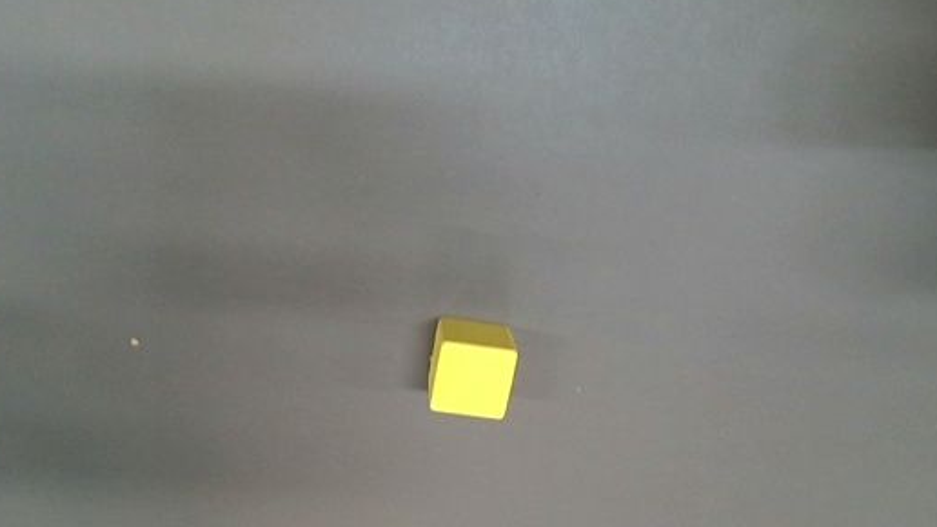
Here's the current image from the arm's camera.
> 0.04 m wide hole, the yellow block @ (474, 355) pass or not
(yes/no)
No.
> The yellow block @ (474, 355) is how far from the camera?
About 0.444 m.
